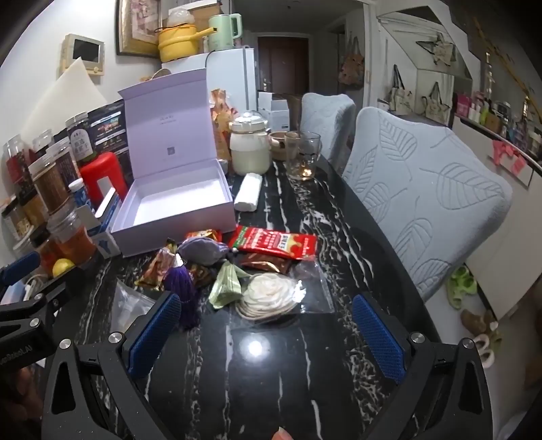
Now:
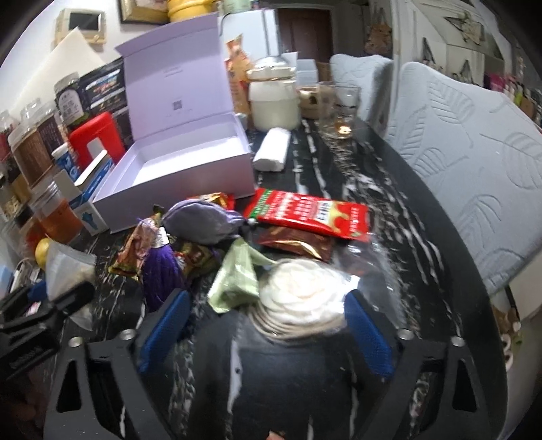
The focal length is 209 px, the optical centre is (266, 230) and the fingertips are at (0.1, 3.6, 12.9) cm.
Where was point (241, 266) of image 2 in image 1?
[230, 277]
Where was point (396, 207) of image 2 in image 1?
[340, 235]
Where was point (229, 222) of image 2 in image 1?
[220, 250]
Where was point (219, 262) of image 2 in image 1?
[214, 277]
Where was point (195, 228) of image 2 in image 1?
[200, 255]
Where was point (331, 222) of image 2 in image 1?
[288, 249]
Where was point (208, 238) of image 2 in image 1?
[208, 261]
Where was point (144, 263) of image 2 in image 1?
[164, 278]
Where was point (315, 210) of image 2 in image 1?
[278, 241]
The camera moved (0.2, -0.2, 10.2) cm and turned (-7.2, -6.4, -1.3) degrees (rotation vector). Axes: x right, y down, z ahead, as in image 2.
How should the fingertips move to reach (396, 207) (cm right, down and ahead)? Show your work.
Same point in image 1: (340, 235)
Lens distortion: too large to triangulate
Depth ~ 22.5 cm
Right of the camera ~ 16.4 cm
Down from the camera ~ -3.0 cm
Offset = (right, down, depth) - fingertips = (16.4, -3.0, 22.5) - (0.1, 3.6, 12.9) = (16.3, -6.6, 9.6) cm
Between the fingers? no
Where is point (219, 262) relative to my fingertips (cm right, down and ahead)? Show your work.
Same point in image 1: (214, 277)
Lens distortion: too large to triangulate
Depth ~ 18.8 cm
Right of the camera = (x - centre x) * depth / focal length = (219 - 266) * 18.8 / 209 = -4.2 cm
Down from the camera = (y - centre y) * depth / focal length = (262 - 230) * 18.8 / 209 = 2.9 cm
Offset = (right, down, depth) - fingertips = (-4.2, 2.9, 18.8) - (0.1, 3.6, 12.9) = (-4.3, -0.7, 5.9) cm
Between the fingers? no
